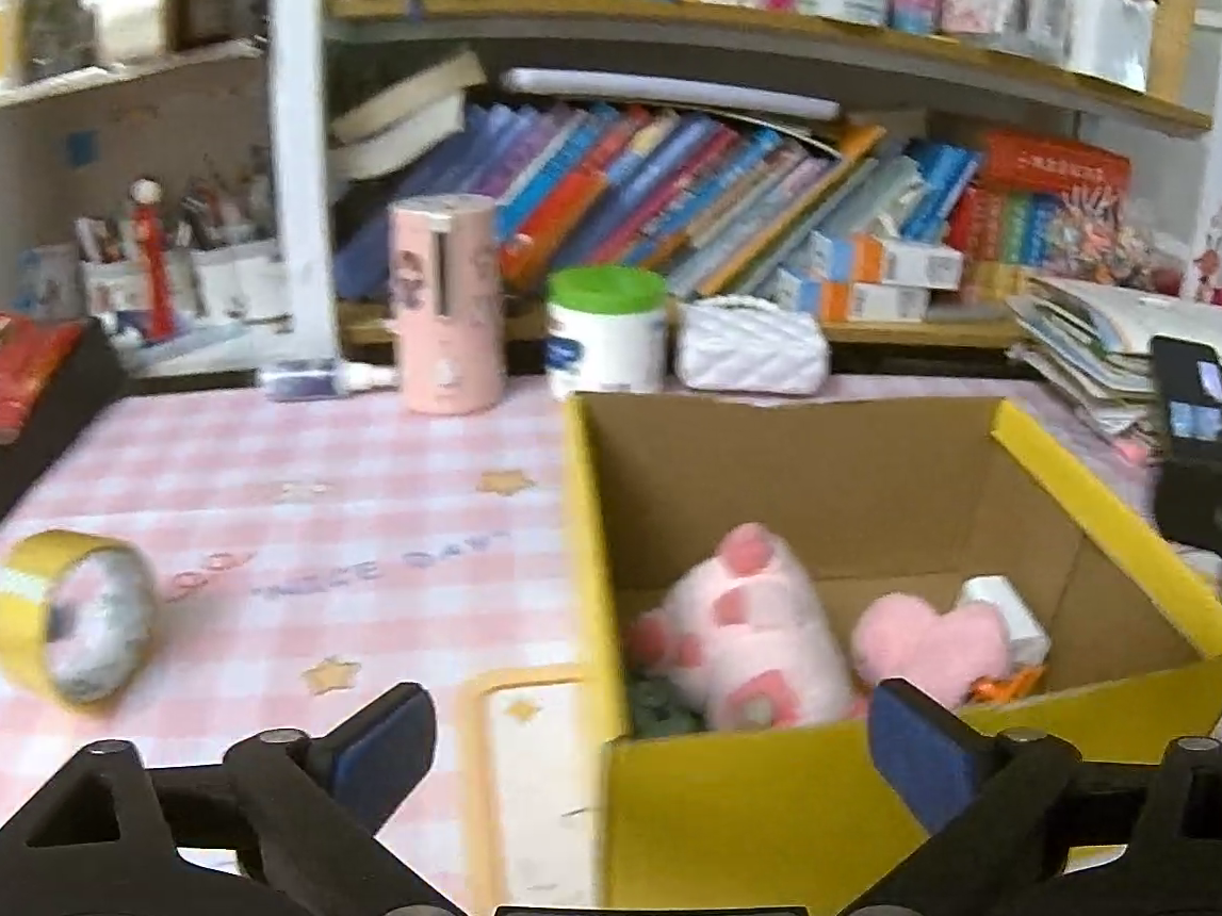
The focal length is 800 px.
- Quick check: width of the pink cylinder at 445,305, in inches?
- About 3.4 in, judging by the image.
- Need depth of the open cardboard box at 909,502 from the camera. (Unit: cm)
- Estimated at 43.7 cm.
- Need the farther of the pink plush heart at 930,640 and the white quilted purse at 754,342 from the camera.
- The white quilted purse, it's more distant.
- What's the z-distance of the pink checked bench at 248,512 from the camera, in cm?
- Roughly 48.6 cm from the viewpoint.
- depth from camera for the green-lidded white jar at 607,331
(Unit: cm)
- About 59.9 cm from the camera.
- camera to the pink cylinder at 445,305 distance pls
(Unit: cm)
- Looks like 57.1 cm.
